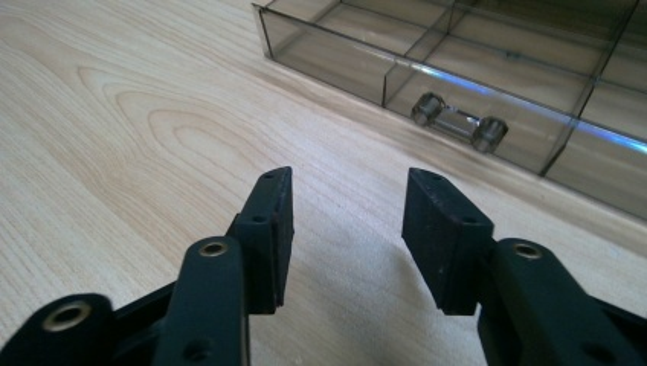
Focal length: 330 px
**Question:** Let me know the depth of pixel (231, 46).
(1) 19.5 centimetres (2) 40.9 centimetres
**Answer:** (1)

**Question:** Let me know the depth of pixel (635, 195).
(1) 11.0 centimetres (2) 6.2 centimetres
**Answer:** (1)

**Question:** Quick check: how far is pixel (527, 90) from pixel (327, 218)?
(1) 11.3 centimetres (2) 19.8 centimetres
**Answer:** (1)

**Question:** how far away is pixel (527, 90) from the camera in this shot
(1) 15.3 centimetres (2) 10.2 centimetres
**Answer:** (1)

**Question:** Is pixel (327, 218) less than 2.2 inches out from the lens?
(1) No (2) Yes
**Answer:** (1)

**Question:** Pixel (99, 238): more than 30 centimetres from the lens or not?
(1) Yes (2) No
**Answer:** (2)

